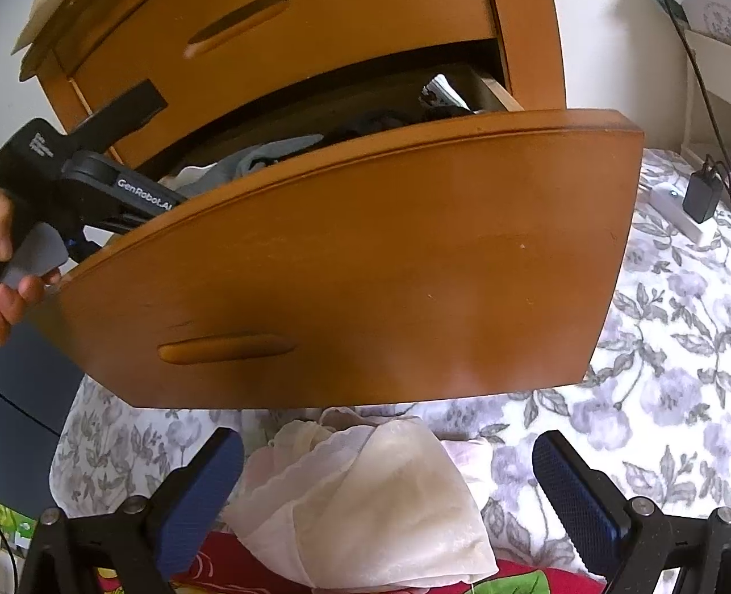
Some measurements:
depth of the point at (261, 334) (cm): 15.7
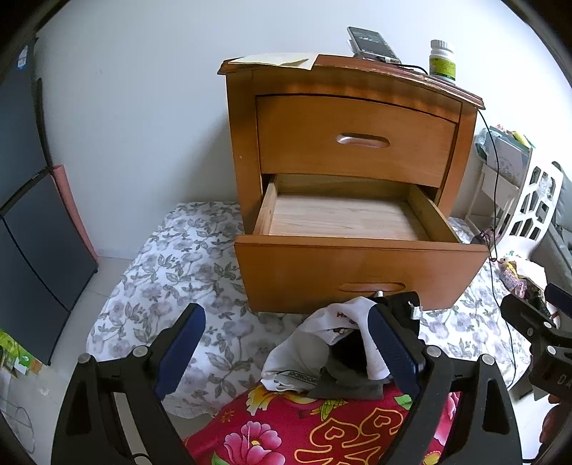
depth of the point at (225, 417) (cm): 19.5
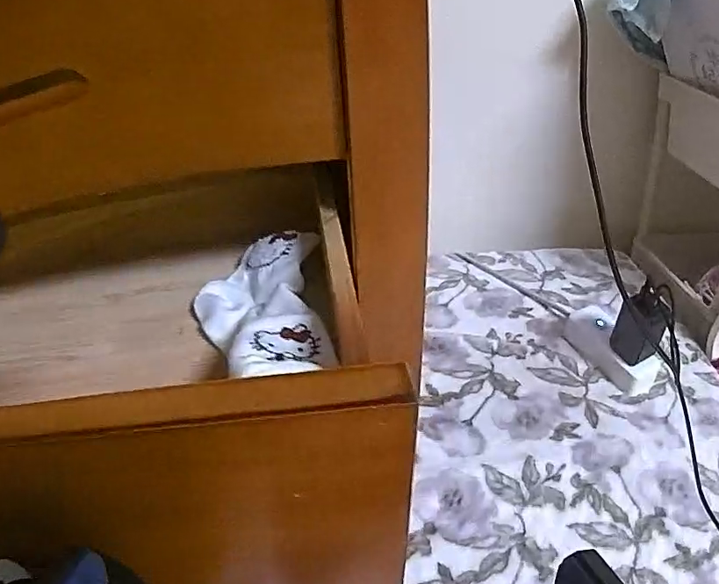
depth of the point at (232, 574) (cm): 19.9
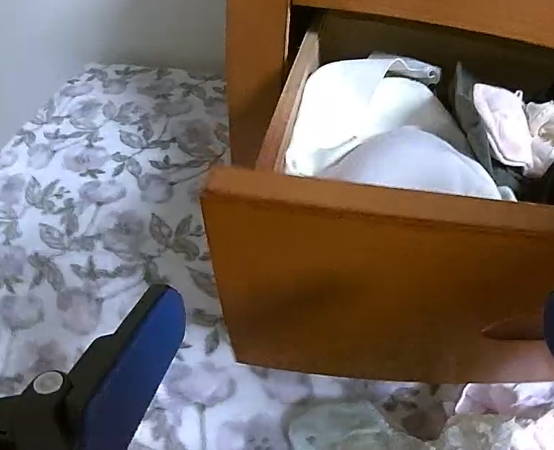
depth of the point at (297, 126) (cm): 27.5
